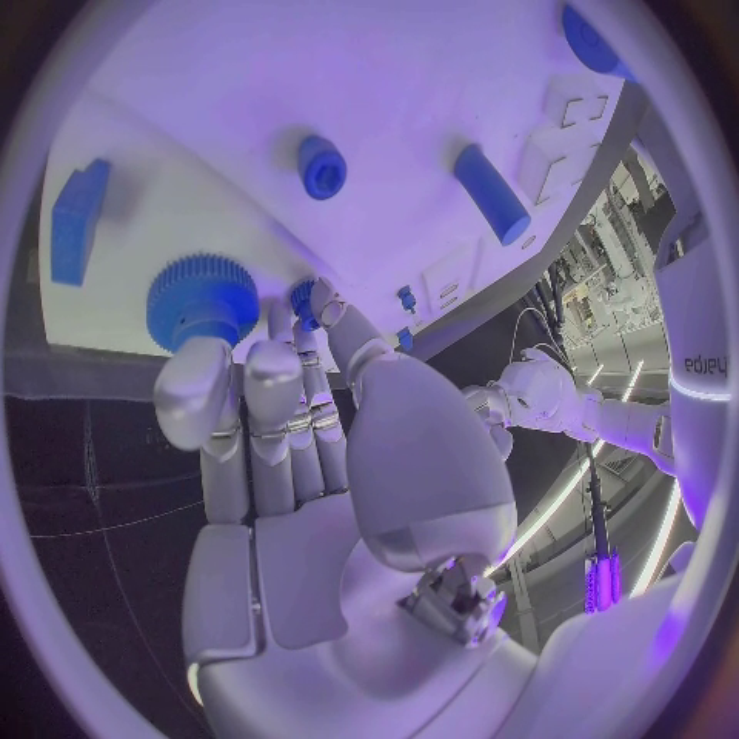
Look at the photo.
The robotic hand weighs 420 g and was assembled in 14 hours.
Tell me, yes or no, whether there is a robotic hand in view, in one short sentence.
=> Yes, there is a robotic hand in view.
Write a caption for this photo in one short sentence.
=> A pale robotic hand reaches toward blue parts on a white surface.
Calculate the distance from pixel (381,154) to pixel (350,274). I need it in millimetres. A rough figure will do.
=> 64
Could you work out the distance between pixel (267,285) and the blue toothed wheel at (203,300)? I need it in millimetres. A rough figure will do.
=> 41
What's the length of the vector from pixel (265,203) to pixel (280,285)? I need it in millimetres. A rough figure will do.
=> 58
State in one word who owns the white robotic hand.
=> Unknown
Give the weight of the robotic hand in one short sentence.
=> The robotic hand weighs 420 g.
